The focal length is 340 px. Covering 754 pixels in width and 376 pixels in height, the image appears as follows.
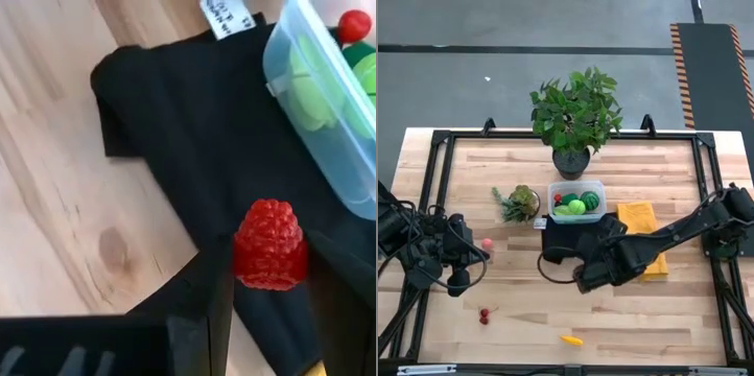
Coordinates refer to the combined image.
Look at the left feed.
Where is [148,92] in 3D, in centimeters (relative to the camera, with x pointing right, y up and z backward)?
(-2.4, 6.0, -21.7)

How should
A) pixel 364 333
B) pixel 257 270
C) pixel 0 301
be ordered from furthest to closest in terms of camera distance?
pixel 0 301 > pixel 257 270 > pixel 364 333

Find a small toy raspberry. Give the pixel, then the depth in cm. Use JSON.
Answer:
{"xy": [266, 245], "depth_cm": 9.3}

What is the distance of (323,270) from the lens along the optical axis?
0.258 ft

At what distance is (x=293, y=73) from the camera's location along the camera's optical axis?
20.8 cm

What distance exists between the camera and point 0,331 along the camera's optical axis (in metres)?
0.038

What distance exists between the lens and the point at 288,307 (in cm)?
21.8

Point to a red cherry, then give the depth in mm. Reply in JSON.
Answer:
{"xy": [353, 24], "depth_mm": 242}

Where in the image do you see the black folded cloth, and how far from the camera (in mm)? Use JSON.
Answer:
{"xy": [202, 136], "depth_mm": 227}

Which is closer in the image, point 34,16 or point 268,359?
point 268,359

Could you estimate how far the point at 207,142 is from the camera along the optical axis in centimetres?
22.8

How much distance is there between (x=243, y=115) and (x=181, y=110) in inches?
1.83

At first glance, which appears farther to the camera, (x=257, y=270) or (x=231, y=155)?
(x=231, y=155)

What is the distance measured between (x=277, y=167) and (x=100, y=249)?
0.430 ft

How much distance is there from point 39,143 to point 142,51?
89 mm

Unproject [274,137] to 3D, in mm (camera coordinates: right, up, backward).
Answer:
(64, 37, -242)

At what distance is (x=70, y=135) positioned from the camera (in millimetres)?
236

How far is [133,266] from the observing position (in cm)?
22.6

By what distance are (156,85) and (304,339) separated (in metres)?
0.193

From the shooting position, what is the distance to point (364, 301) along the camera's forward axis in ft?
0.191
